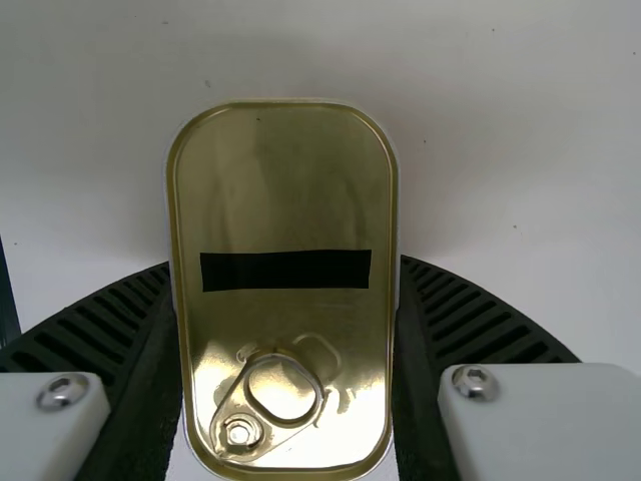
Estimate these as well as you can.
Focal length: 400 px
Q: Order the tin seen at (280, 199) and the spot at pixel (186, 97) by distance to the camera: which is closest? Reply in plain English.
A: That would be the tin seen at (280, 199).
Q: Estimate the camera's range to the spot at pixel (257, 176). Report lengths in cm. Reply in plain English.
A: That's 8.8 cm.
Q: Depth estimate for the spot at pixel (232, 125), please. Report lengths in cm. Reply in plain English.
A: The camera is 8.6 cm from the spot at pixel (232, 125).
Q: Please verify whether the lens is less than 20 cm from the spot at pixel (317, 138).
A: yes
